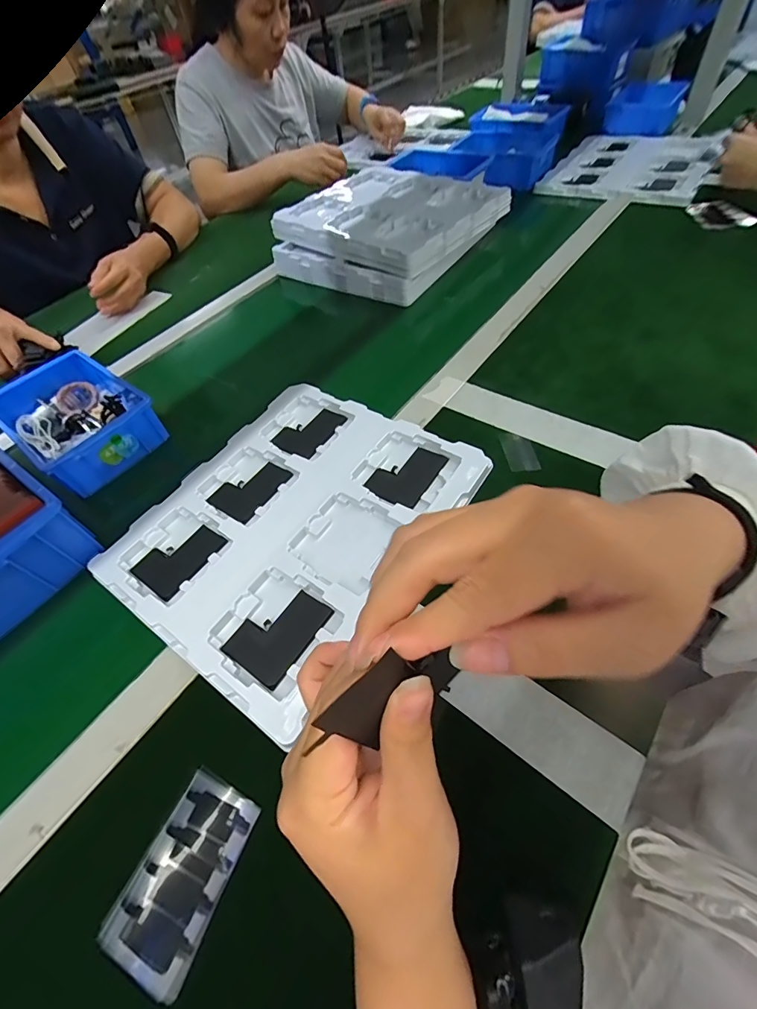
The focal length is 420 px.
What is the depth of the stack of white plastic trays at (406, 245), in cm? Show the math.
Edges: (271, 219), (478, 242)
Real size: about 36.7 cm
Size in the image = sqrt((478 - 271)^2 + (242 - 219)^2) = 208 px
Distance = focal length * real size / size in the image = 420 * 36.7 / 208 = 74.1 cm
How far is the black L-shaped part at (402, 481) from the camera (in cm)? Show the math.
Edges: (425, 448), (385, 501)
Real size: about 7.0 cm
Size in the image = sqrt((425 - 385)^2 + (501 - 448)^2) = 66 px
Distance = focal length * real size / size in the image = 420 * 7.0 / 66 = 44.5 cm
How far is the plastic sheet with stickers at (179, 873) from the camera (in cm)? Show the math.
Edges: (221, 779), (131, 980)
Real size: about 14.3 cm
Size in the image = sqrt((221 - 131)^2 + (980 - 779)^2) = 220 px
Distance = focal length * real size / size in the image = 420 * 14.3 / 220 = 27.3 cm
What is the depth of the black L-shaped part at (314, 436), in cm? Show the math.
Edges: (329, 409), (286, 453)
Real size: about 7.3 cm
Size in the image = sqrt((329 - 286)^2 + (453 - 409)^2) = 62 px
Distance = focal length * real size / size in the image = 420 * 7.3 / 62 = 49.5 cm
